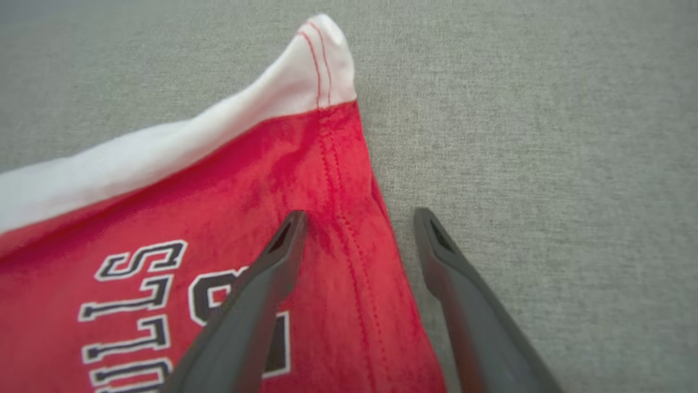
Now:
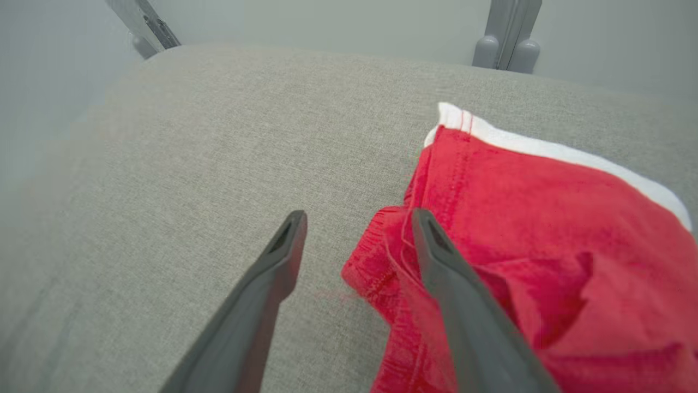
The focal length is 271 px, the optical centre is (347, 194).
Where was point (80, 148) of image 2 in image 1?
out of view
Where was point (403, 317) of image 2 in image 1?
moved
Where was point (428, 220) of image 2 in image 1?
on the gripper
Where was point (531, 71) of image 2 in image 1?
out of view
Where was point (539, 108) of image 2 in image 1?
[240, 32]
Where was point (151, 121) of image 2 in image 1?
out of view
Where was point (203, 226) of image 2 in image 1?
out of view
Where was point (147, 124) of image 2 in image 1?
out of view
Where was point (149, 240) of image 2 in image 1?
out of view
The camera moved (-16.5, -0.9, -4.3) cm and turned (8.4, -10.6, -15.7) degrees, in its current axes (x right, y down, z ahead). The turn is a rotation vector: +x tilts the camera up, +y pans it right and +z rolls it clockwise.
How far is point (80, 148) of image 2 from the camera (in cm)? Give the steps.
Match in image 1: out of view, so can't triangulate
Depth by eye ≈ 31.6 cm
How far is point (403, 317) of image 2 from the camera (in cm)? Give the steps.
Match in image 1: it moved, so can't triangulate
Depth by eye ≈ 12.3 cm
